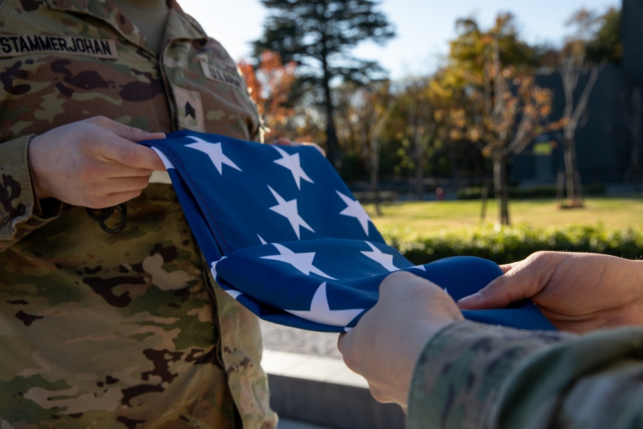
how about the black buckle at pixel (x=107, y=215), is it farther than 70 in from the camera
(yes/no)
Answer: no
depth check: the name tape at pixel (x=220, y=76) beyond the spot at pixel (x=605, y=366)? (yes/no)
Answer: yes
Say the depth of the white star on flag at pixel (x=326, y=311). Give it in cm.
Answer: Looks like 71.0 cm.
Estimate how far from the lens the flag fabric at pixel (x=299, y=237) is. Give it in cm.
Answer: Somewhere near 89.5 cm.
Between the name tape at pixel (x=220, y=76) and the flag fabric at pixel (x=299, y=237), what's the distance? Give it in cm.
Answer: approx 25.9 cm
